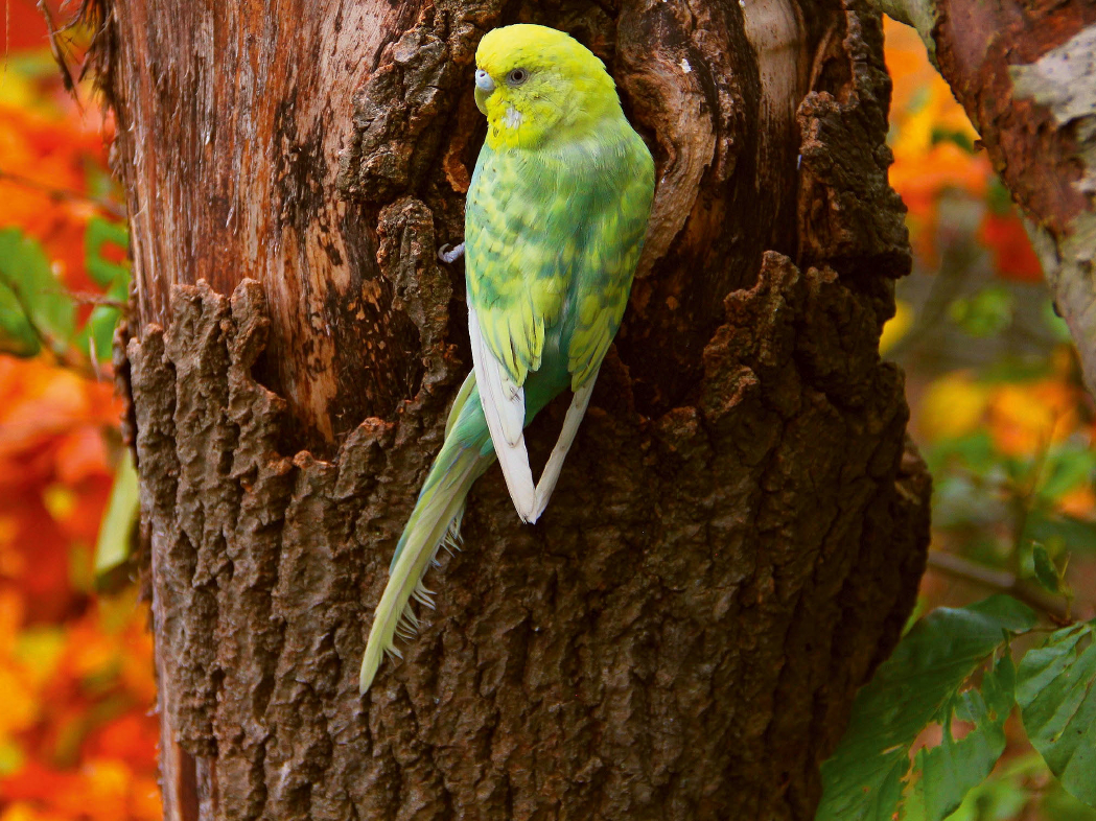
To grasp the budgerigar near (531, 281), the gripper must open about 2 in.
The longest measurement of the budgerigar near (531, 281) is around 7 in.
